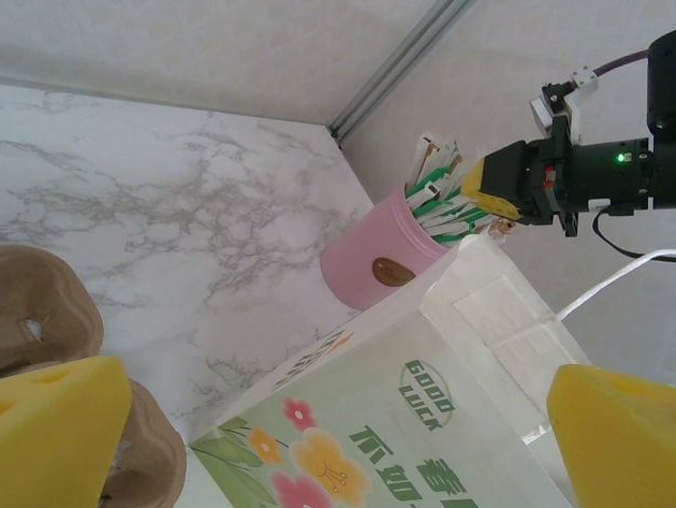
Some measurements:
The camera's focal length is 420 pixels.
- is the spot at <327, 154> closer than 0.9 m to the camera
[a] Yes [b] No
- [a] Yes
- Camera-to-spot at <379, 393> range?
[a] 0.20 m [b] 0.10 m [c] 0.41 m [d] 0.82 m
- [a] 0.20 m
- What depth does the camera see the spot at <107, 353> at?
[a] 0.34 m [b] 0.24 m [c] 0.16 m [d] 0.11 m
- [a] 0.34 m
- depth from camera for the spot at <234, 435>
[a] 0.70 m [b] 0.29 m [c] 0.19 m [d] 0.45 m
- [b] 0.29 m
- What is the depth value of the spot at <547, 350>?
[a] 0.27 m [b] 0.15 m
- [a] 0.27 m
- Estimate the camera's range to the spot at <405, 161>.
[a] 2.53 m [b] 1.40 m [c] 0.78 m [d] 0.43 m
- [c] 0.78 m
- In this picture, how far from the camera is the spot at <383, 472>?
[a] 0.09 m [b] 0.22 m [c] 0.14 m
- [b] 0.22 m
